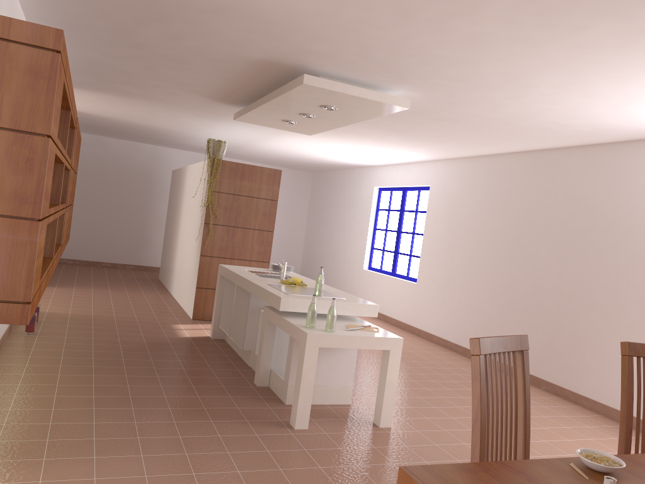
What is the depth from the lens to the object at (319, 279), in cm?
446.2
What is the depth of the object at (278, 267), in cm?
616.9
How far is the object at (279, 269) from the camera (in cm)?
617.0
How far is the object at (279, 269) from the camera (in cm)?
617.0
